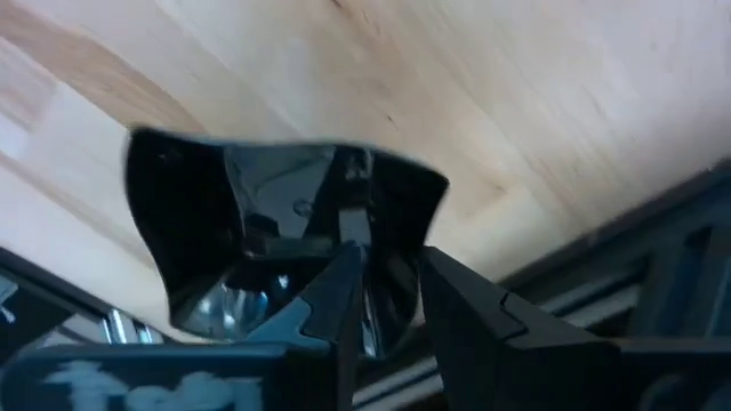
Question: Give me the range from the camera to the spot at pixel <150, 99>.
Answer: About 125 mm.

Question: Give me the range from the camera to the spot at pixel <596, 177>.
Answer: About 131 mm.

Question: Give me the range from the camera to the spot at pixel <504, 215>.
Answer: About 143 mm.

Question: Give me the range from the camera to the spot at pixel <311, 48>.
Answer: About 113 mm.

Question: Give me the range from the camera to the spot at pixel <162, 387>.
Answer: About 34 mm.

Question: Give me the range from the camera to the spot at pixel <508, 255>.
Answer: About 154 mm.

